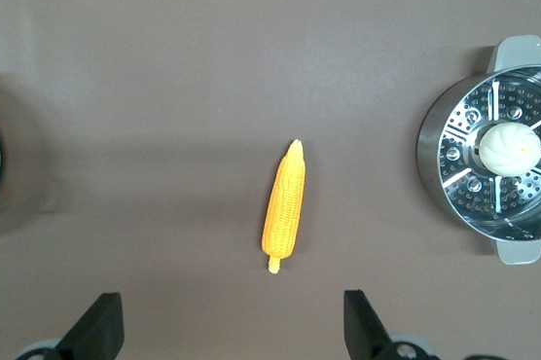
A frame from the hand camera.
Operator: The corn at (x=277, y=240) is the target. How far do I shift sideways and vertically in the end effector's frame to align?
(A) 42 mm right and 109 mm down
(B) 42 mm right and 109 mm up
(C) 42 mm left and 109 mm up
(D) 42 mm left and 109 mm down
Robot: A
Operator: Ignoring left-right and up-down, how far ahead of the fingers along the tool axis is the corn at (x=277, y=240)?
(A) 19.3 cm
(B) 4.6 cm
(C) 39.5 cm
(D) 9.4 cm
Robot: C
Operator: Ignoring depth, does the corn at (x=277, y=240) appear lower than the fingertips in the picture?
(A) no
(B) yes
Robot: A
